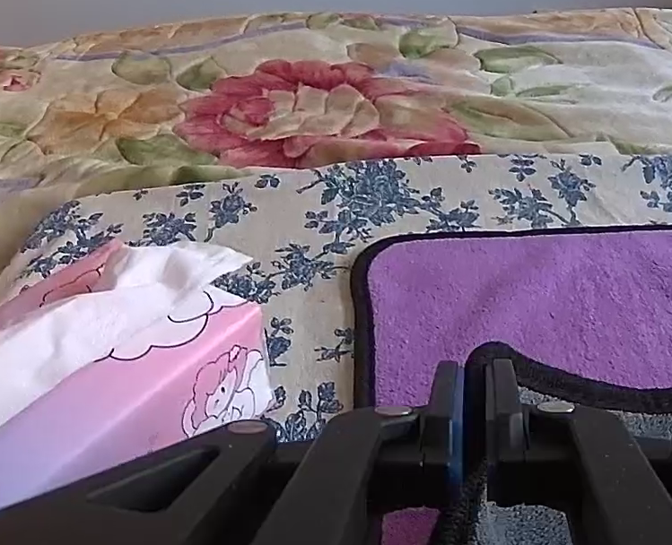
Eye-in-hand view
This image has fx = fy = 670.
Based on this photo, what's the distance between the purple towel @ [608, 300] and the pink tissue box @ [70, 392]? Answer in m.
0.252 m
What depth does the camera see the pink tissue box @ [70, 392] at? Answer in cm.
18.6 cm
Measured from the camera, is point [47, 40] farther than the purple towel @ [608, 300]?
yes
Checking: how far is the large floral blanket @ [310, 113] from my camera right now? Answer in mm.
606 mm
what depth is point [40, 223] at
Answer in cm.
41.8 cm
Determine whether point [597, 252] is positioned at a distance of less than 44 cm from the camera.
yes
